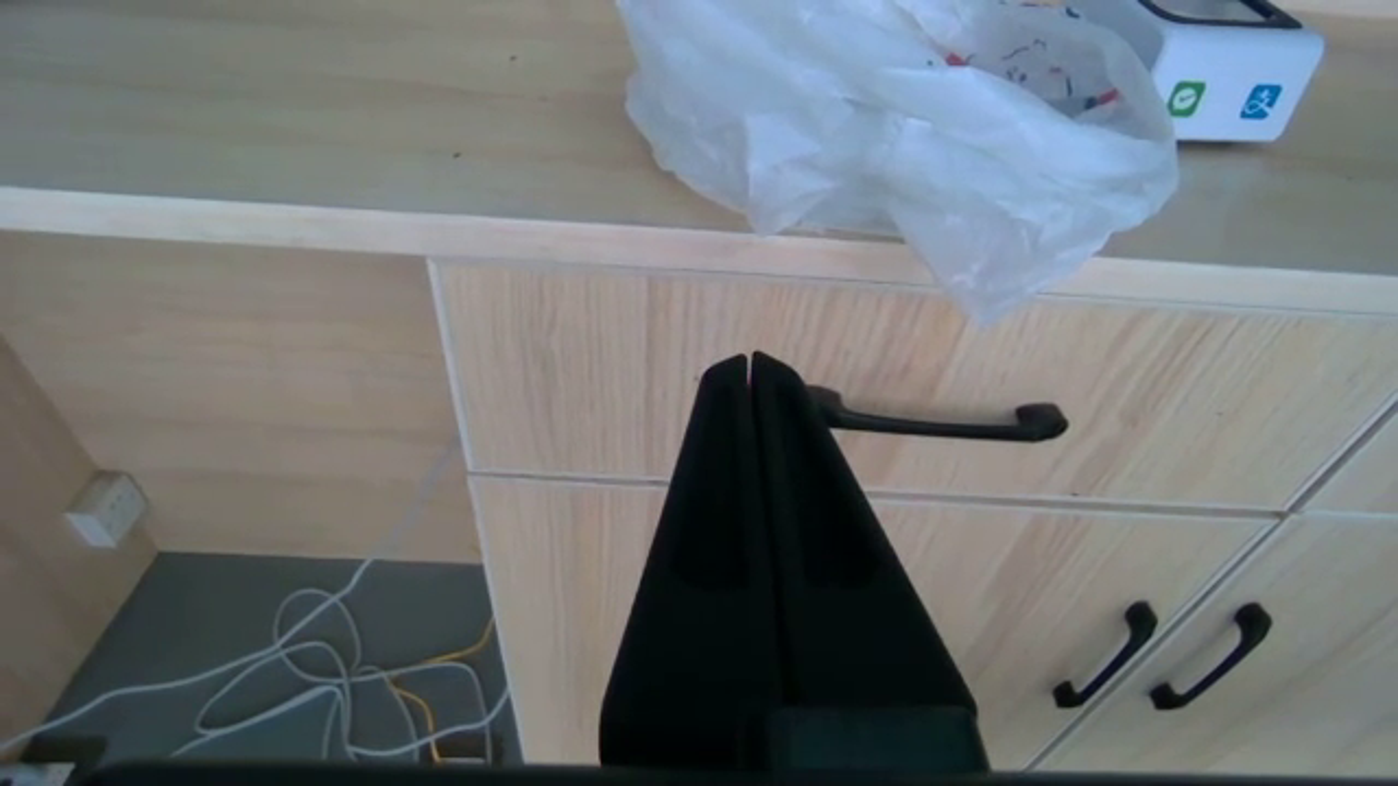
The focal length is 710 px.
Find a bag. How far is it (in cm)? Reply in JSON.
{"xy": [949, 123], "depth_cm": 19.4}
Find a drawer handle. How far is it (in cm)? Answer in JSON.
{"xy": [1071, 697], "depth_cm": 50.4}
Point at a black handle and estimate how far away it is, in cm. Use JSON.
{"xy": [1254, 621], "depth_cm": 45.1}
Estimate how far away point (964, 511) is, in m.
0.378
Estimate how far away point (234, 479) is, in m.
1.030
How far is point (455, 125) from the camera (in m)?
0.316
